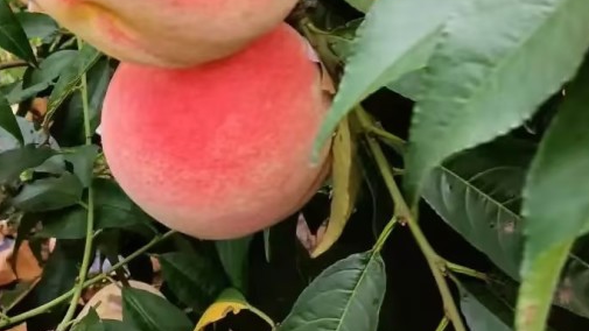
**Question:** the depth at the yellowing leaf @ (x=341, y=184) (mm)? Answer in a sentence.
**Answer:** From the look of it, the yellowing leaf @ (x=341, y=184) is 414mm from the camera.

